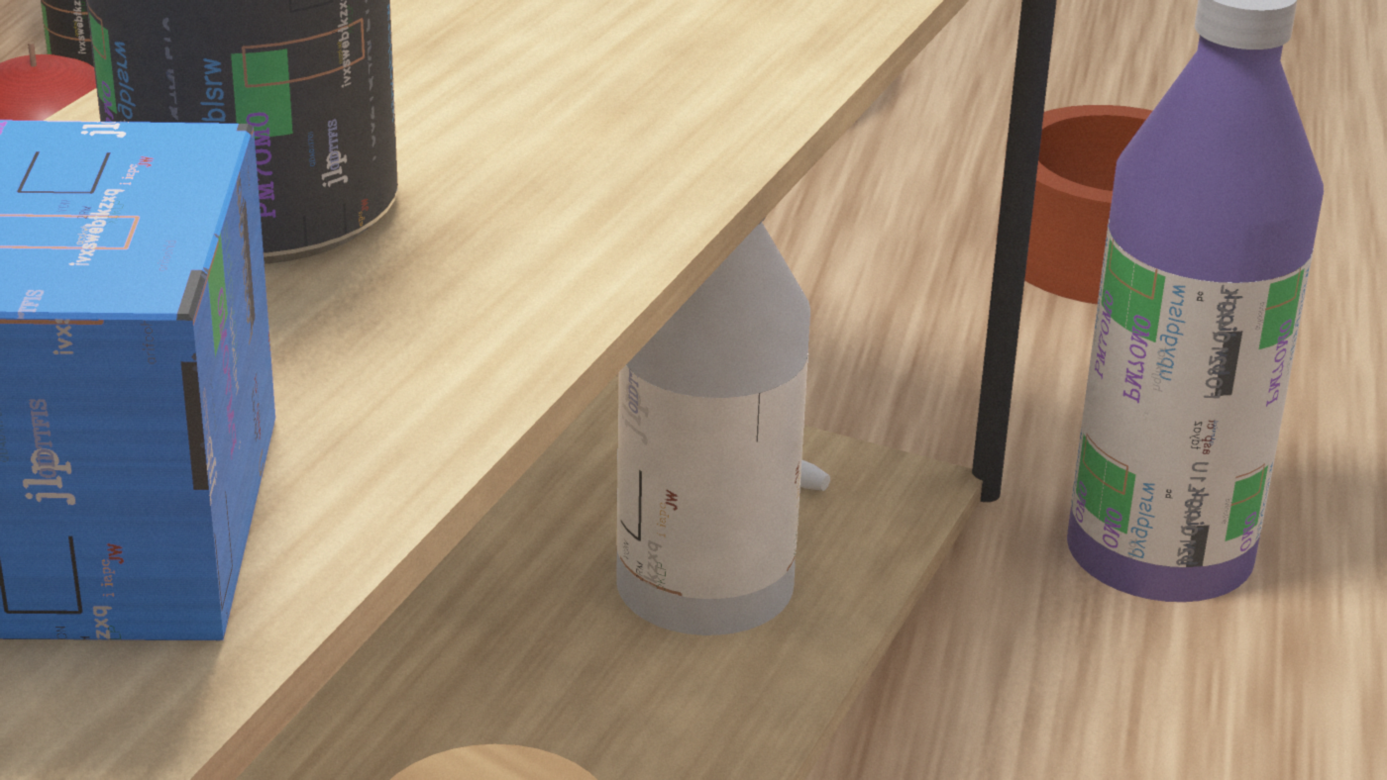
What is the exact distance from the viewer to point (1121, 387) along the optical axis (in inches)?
31.22

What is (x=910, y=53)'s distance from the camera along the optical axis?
25.88 inches

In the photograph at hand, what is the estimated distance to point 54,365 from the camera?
385mm

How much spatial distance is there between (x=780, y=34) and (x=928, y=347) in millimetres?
334

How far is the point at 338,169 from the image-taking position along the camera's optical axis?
525mm

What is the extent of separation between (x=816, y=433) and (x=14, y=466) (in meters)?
0.523

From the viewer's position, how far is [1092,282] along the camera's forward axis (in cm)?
99.7

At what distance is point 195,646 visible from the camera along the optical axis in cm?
41.4

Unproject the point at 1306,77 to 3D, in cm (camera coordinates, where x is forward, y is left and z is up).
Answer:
(120.8, -31.1, 15.9)

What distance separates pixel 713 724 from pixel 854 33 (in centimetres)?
22.7

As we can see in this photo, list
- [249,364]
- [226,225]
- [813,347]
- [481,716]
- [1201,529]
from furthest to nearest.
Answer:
1. [813,347]
2. [1201,529]
3. [481,716]
4. [249,364]
5. [226,225]

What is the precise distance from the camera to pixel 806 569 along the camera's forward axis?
2.684 ft

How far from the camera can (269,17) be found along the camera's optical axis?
498 mm

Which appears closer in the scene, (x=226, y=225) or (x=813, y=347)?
(x=226, y=225)

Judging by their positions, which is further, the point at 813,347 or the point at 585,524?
the point at 813,347

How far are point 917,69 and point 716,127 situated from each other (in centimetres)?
62.1

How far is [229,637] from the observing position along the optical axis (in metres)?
0.416

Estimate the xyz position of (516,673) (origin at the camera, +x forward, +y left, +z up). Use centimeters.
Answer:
(76.5, 5.7, -9.1)

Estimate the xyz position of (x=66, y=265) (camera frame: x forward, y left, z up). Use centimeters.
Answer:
(39.3, 10.4, 2.1)

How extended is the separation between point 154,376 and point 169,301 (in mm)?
13

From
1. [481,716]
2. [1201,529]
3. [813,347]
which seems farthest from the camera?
[813,347]

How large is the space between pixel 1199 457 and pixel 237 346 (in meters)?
0.444

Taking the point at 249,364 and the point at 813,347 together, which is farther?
the point at 813,347
